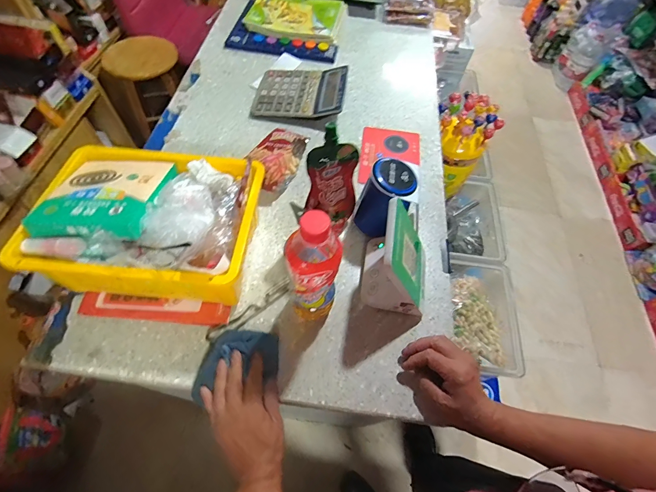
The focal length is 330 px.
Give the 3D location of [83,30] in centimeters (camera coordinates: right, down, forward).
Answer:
(-97.3, -85.8, 132.1)

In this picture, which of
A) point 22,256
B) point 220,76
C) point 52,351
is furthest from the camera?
point 220,76

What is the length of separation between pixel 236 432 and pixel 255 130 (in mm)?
562

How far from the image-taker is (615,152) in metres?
2.023

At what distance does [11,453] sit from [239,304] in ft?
3.536

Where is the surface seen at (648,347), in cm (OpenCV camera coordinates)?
(144.1, 45.8, 149.1)

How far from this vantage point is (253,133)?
0.702 metres

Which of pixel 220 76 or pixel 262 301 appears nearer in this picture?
pixel 262 301

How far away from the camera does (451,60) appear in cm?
140.7

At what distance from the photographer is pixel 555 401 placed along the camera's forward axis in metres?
1.427

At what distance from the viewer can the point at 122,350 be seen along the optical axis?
467 millimetres

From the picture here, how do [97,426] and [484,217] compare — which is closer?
[484,217]

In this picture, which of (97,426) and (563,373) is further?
(563,373)

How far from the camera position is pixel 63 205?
0.428 metres

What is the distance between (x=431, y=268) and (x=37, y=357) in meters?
0.592

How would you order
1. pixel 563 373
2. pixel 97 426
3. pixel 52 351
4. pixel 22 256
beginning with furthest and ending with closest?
pixel 563 373, pixel 97 426, pixel 52 351, pixel 22 256

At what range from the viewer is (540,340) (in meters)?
1.512

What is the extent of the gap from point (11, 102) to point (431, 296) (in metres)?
1.365

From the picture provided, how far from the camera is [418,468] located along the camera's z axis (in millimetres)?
1199

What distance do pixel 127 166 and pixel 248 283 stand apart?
246 mm

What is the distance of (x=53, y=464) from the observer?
113.6cm

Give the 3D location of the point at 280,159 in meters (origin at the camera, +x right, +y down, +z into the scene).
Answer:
(-0.085, -0.153, 0.591)

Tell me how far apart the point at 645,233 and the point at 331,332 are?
81.30 inches
